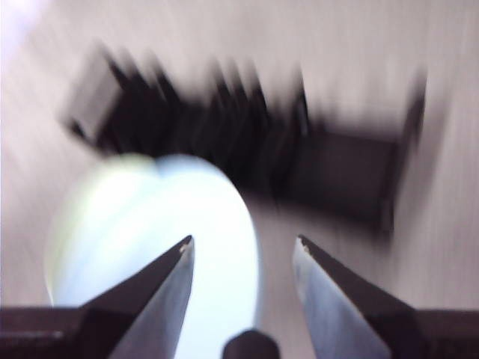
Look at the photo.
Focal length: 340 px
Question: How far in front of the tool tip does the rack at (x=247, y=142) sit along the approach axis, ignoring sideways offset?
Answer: 26.0 centimetres

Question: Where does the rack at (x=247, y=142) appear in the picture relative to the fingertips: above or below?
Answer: above

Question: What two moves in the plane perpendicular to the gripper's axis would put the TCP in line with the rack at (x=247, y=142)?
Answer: 0.2 centimetres to the right; 2.6 centimetres down

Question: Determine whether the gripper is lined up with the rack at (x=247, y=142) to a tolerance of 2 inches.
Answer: yes

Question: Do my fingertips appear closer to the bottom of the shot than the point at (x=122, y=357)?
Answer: no

